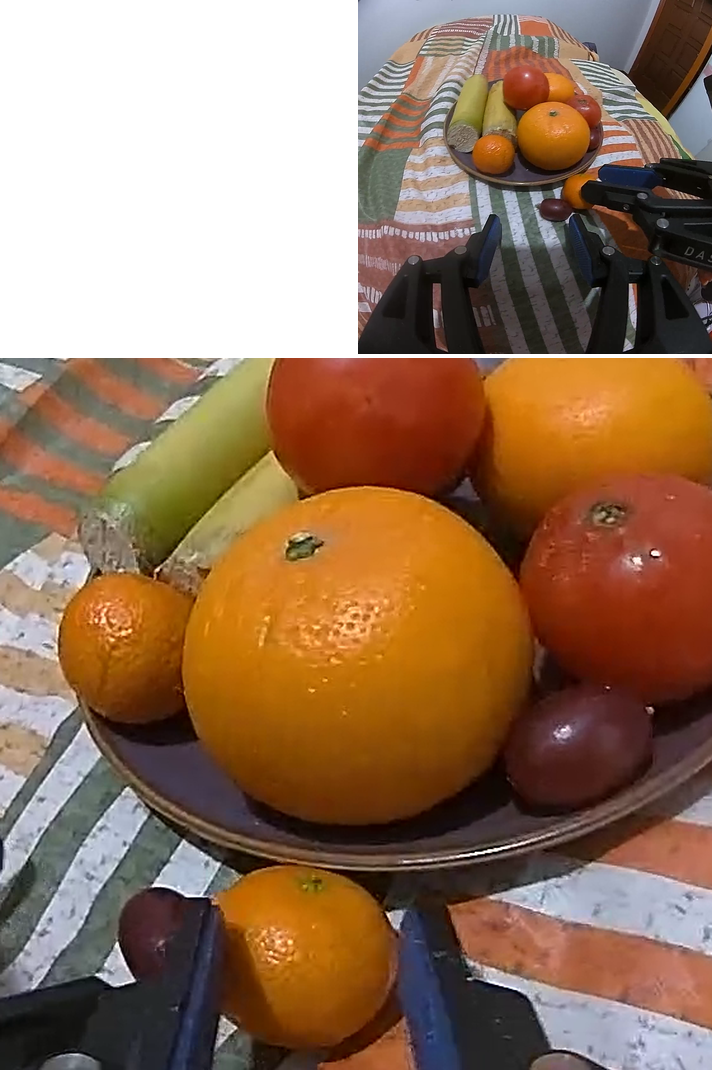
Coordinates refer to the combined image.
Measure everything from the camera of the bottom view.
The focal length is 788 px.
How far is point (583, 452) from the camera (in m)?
0.15
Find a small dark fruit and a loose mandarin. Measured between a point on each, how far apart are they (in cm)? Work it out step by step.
Small dark fruit: pixel (579, 746), depth ≈ 13.1 cm
Loose mandarin: pixel (306, 956), depth ≈ 12.5 cm
Offset across the image ≈ 5.8 cm
Depth offset = 13.1 - 12.5 = 0.6 cm
Straight-line distance = sqrt(offset across the image^2 + depth offset^2) = sqrt(5.8^2 + 0.6^2) = 5.8 cm
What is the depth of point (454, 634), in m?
0.13
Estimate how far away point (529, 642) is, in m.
0.14
